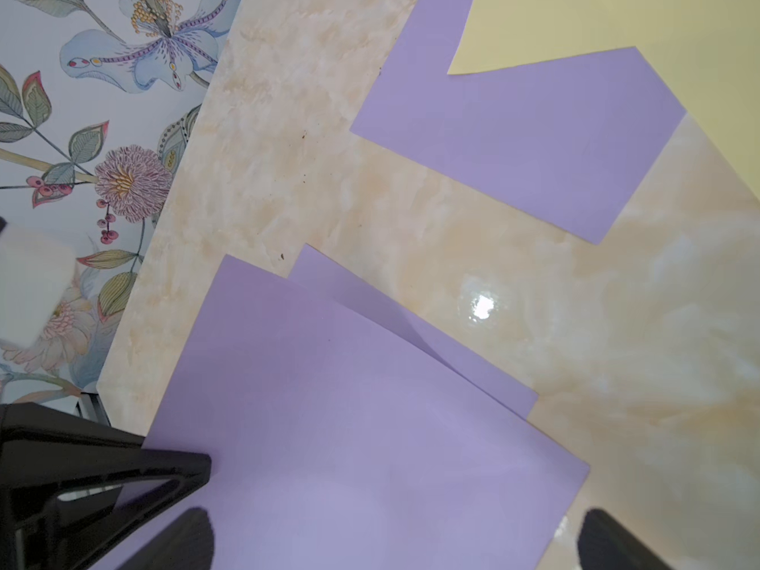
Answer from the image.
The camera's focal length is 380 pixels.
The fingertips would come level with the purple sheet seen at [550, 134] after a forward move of 0.145 metres.
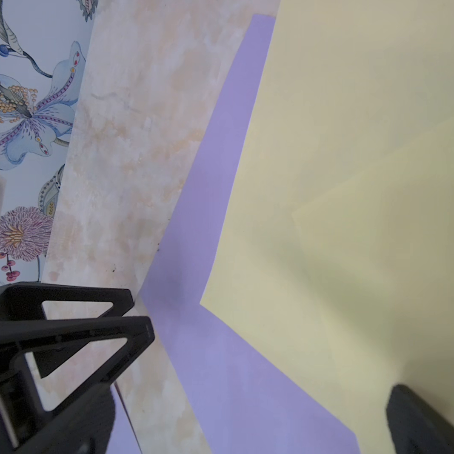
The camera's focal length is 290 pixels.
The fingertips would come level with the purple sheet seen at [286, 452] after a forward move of 0.011 metres.
